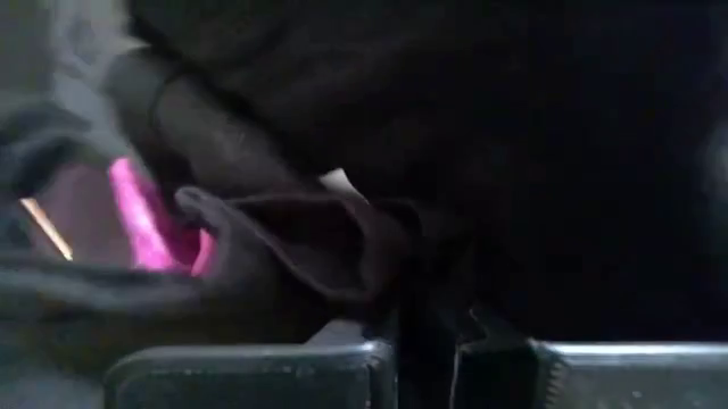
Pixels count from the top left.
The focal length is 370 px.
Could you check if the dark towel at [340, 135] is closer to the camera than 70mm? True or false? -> False
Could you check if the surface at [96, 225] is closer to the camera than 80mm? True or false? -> False
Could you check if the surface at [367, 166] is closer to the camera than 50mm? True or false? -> False
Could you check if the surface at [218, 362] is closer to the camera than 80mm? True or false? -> True
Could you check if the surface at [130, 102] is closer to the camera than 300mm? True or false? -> True
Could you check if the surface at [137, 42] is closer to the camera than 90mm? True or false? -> False
